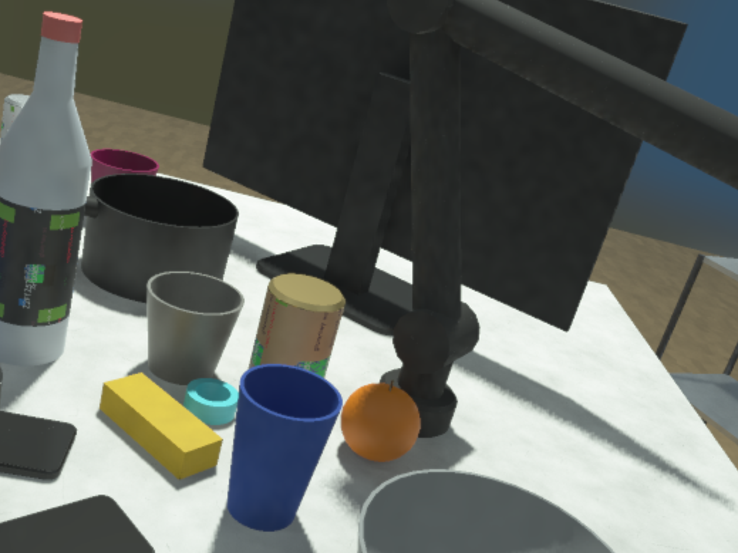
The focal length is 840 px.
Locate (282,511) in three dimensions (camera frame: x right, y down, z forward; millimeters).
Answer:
(-64, 172, 614)

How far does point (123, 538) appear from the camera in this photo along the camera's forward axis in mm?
562

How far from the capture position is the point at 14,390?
697mm

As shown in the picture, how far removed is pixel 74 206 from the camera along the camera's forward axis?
700 millimetres

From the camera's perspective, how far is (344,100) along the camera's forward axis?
105.2cm

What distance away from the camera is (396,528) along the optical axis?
1.997 ft

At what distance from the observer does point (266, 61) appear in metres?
1.101

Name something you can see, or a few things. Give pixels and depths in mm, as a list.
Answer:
- bottle (37, 211): 680 mm

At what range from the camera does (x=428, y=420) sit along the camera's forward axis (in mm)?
792

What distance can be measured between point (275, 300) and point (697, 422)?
0.553 meters

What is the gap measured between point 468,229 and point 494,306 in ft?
0.713

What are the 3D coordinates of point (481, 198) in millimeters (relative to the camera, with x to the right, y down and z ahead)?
(131, -91, 985)

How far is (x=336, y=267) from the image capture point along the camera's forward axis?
107.4 cm
